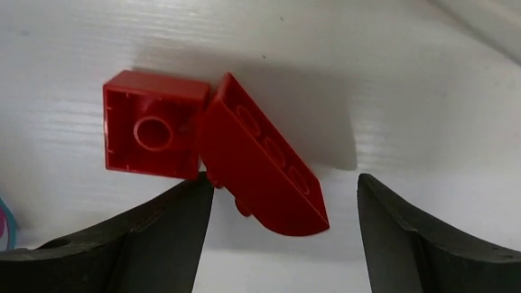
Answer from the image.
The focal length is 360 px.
Q1. If the column index for the red sloped brick at (262, 161) were accidentally copied from the red square brick at (152, 135), would it be too large or too small, with columns numbered left to right?
[A] too small
[B] too large
A1. [A] too small

Q2. With x increasing rightward, is the step dx from the image centre to the red square brick at (152, 135) positive?
[A] no
[B] yes
A2. [A] no

